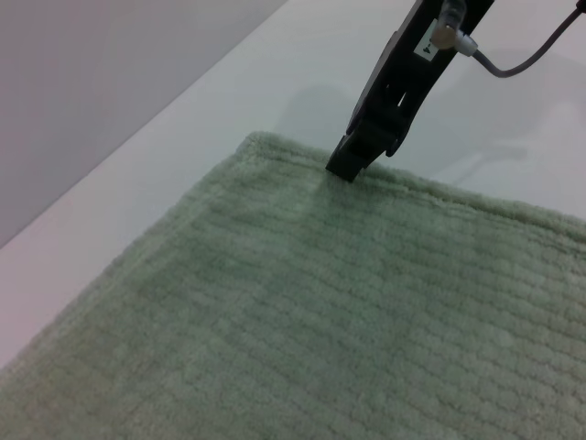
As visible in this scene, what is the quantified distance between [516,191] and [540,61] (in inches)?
5.19

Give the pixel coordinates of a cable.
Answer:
(534,59)

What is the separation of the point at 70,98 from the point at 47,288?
0.133 meters

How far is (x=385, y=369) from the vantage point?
255 millimetres

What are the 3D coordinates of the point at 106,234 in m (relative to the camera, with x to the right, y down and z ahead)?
(-0.117, 0.008, 0.366)

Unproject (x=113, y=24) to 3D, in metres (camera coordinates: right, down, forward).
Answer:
(-0.122, -0.139, 0.395)

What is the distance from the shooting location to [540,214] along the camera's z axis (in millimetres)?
292

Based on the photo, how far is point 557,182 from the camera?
0.314 metres

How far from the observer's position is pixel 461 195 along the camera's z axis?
1.032ft

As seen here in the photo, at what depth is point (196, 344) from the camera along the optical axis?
285 millimetres

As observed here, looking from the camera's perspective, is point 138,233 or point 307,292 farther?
point 138,233

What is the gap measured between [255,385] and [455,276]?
0.113 metres

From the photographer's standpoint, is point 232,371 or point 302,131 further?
point 302,131

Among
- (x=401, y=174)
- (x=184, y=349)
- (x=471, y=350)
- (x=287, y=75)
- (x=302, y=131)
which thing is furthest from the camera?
(x=287, y=75)

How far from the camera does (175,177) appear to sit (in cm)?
39.3

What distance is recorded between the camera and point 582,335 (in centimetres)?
24.6

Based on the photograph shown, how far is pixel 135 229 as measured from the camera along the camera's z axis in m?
0.363

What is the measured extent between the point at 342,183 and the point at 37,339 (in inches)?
7.75
